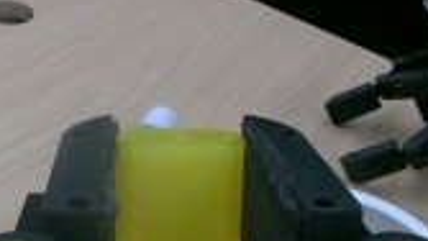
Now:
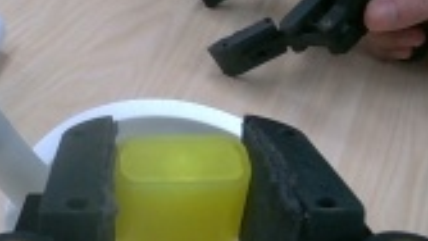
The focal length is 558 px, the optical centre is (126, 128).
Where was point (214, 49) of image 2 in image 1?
[344, 160]
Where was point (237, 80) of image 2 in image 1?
[360, 187]
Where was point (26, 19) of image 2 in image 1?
[188, 118]
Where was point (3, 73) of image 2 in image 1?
hidden
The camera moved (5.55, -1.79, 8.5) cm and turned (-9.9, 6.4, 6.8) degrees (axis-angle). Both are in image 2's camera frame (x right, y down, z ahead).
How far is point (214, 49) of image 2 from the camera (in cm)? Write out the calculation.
Same point in image 1: (344, 160)
Lens distortion: small
With the camera's turn undone = (344, 160) rotated by (9.9, -6.4, -6.8) degrees = (273, 42)
Shift in x = 273 - 214 = 59 px
Pixels from centre = 273 - 126 = 147 px
Depth = (focal length * move right - pixels from centre * move ahead) / shift = (558 * 5.55 - 147 * 8.5) / 59 = (3096.9 - 1249.5) / 59 = 1847.4 / 59 = 31.3 cm
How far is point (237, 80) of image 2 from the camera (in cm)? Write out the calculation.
Same point in image 1: (360, 187)
Lens distortion: small
With the camera's turn undone = (360, 187) rotated by (9.9, -6.4, -6.8) degrees = (289, 67)
Shift in x = 289 - 237 = 52 px
Pixels from centre = 289 - 126 = 163 px
Depth = (focal length * move right - pixels from centre * move ahead) / shift = (558 * 5.55 - 163 * 8.5) / 52 = (3096.9 - 1385.5) / 52 = 1711.4 / 52 = 32.9 cm
